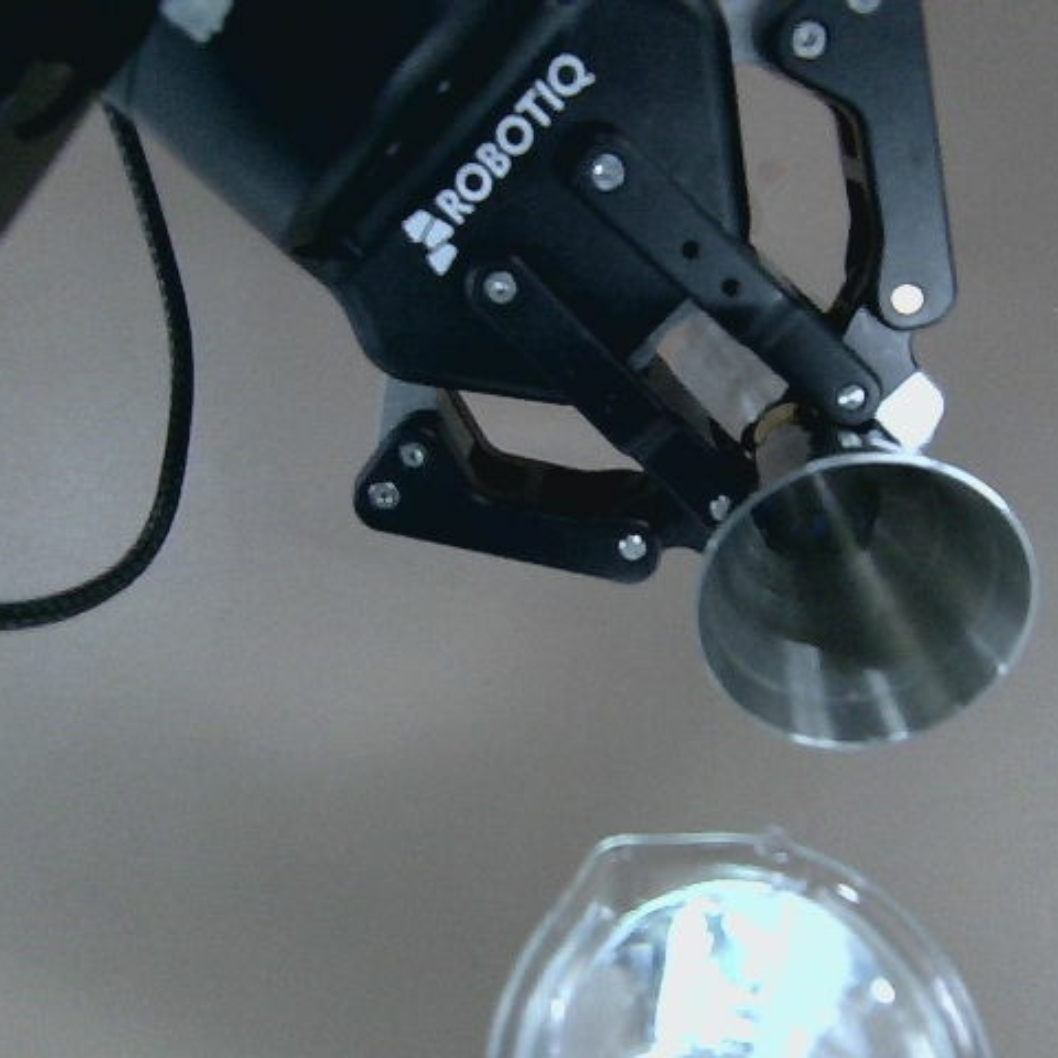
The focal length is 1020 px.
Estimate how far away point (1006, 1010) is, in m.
0.44
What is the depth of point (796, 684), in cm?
16.9
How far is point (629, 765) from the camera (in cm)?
44.8
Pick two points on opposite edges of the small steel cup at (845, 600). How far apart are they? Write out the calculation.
Real size ≈ 4.9 cm
Endpoints: (700, 621), (1034, 575)
Size in pixels = √((1034 − 700)² + (621 − 575)²) = 337 px
